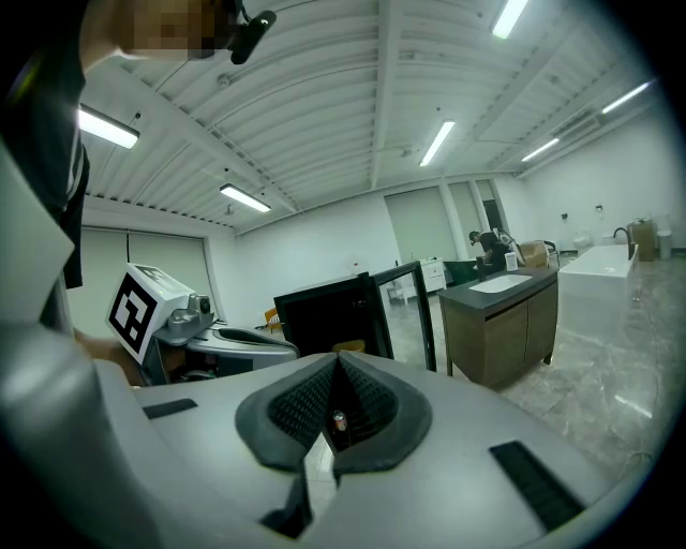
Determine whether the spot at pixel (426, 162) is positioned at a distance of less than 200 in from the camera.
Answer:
yep
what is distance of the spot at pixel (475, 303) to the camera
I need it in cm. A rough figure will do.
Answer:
about 72 cm
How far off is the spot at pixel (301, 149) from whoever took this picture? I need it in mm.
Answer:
about 2017 mm
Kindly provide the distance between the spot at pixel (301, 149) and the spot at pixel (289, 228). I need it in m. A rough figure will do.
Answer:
about 2.15 m
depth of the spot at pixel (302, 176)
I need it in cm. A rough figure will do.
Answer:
about 273 cm
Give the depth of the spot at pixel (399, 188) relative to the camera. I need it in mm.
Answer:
about 3772 mm
